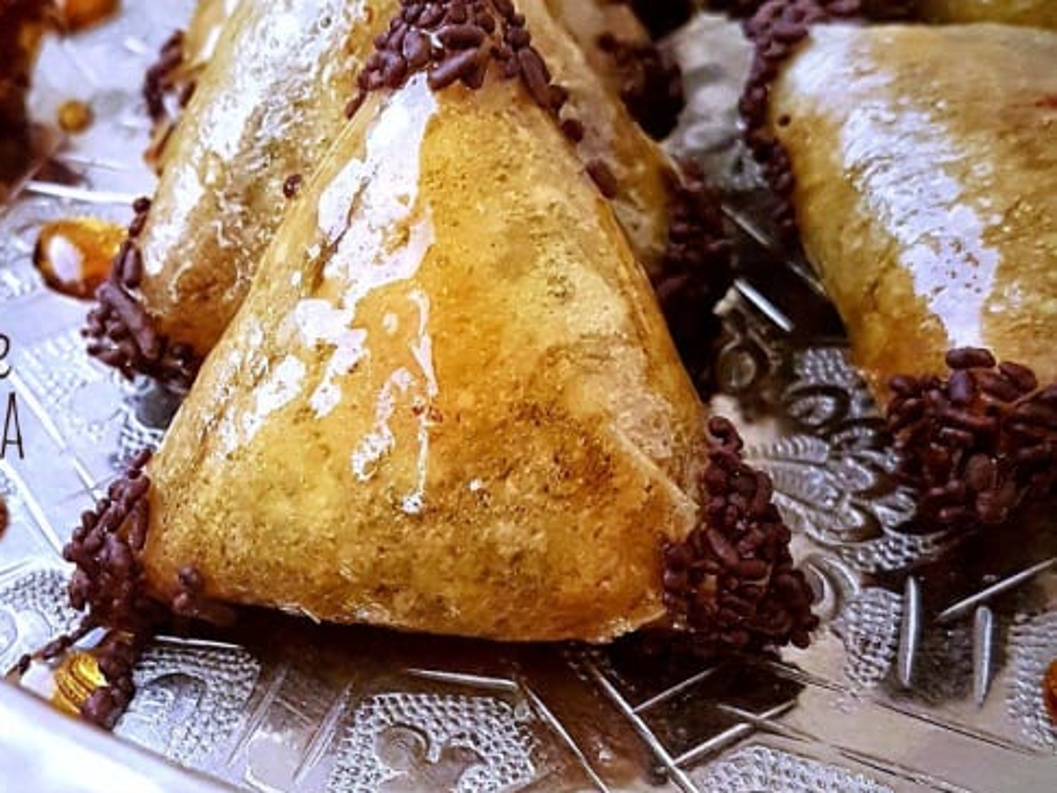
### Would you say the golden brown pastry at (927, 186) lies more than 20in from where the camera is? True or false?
False.

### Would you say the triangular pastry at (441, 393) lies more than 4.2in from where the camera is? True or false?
True.

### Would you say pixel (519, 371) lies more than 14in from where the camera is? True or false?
False.

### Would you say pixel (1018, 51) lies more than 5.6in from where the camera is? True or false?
True.

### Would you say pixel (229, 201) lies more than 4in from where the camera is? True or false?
True.

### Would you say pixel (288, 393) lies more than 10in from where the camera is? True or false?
False.

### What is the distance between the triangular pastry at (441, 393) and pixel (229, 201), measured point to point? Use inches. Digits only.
1.5

